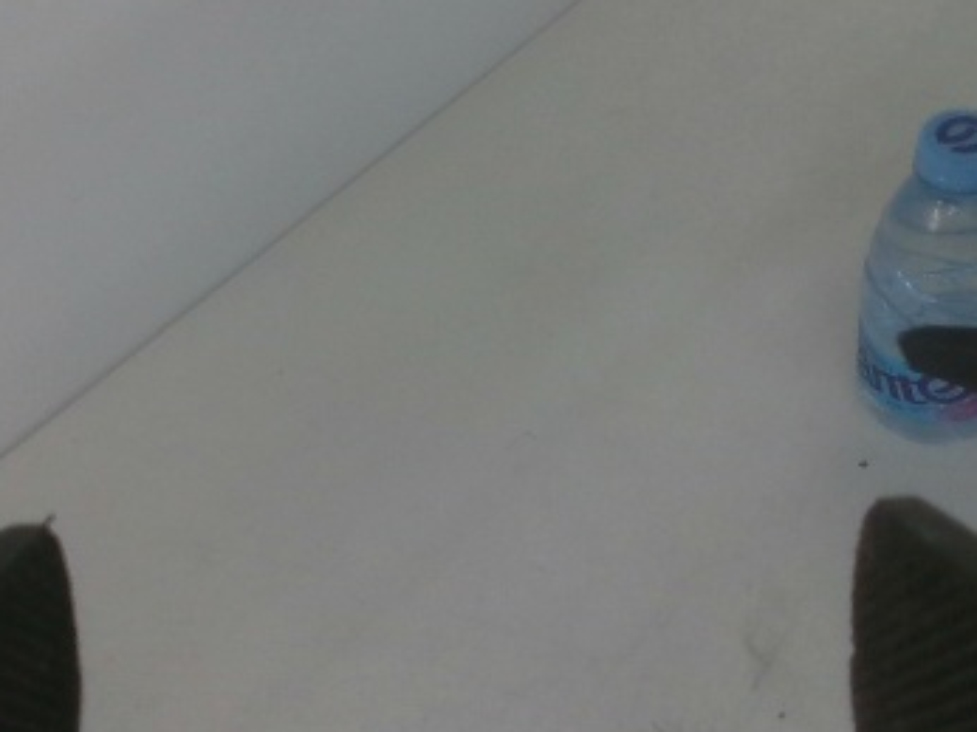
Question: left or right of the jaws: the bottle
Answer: right

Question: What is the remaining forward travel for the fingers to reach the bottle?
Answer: roughly 13.7 inches

